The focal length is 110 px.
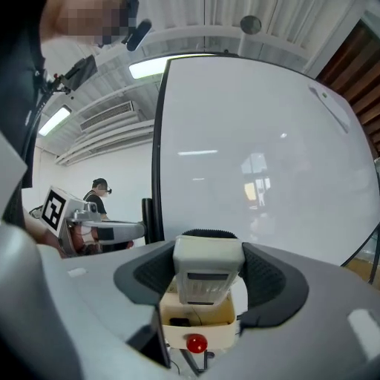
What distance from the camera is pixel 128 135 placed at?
2074mm

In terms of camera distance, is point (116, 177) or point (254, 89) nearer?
point (254, 89)

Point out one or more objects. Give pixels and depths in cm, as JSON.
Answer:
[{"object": "whiteboard", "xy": [267, 155], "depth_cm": 21.7}, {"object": "eraser", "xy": [206, 272], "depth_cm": 7.1}]

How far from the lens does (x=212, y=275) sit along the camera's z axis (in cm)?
7.2

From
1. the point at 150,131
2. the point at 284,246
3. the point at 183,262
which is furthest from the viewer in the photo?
the point at 150,131

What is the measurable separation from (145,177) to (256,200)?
229.3cm

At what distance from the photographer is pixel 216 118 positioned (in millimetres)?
245

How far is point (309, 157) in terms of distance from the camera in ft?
0.651

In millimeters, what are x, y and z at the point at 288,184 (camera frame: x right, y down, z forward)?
(228, -13, 201)

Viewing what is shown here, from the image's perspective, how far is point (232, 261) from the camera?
0.066 metres

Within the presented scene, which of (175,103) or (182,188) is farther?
(175,103)

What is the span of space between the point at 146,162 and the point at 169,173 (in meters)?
2.297

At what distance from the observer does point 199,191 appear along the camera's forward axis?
0.226m

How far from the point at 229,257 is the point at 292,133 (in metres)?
0.363

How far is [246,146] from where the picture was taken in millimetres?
226

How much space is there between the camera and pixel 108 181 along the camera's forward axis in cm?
233.6

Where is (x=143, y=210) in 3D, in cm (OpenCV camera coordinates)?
(-9.5, 4.1, 22.5)

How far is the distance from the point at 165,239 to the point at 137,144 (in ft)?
8.891
